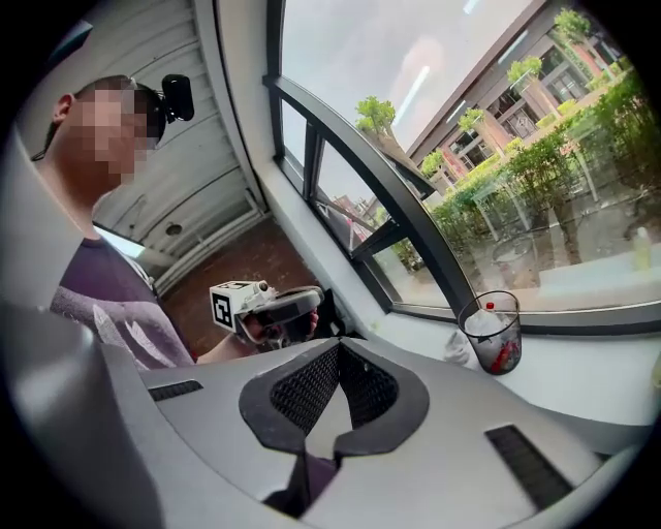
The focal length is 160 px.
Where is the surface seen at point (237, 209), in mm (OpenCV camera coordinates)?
(-1398, -784, 1965)

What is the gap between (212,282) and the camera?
195.1cm

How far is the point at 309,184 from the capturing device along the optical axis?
3.721 feet

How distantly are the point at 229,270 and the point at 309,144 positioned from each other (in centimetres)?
201.9

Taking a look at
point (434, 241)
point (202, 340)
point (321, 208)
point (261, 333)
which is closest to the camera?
point (261, 333)

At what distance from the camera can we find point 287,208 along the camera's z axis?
4.319 feet

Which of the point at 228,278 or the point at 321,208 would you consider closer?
the point at 321,208

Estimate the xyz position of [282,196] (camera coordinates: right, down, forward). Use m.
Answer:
(-0.474, -0.611, 1.323)

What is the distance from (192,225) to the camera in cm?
161.2

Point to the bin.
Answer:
(491, 331)

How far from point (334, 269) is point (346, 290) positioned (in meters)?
0.213

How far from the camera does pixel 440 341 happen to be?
0.663 meters

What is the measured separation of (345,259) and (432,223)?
2.761 feet

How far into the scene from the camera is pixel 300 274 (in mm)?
2163

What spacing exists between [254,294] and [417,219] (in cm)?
61.3

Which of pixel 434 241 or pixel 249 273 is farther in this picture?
pixel 249 273

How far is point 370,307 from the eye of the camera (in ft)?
4.367

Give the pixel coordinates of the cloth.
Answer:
(457,351)

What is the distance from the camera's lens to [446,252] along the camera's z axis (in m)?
0.571
